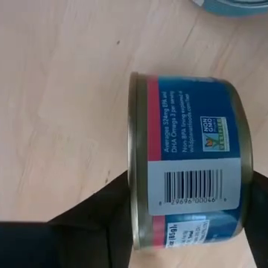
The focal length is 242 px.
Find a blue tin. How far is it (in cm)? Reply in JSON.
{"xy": [189, 161], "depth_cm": 8.2}
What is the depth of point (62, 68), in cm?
15.5
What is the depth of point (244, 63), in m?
0.147
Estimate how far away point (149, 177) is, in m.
0.080
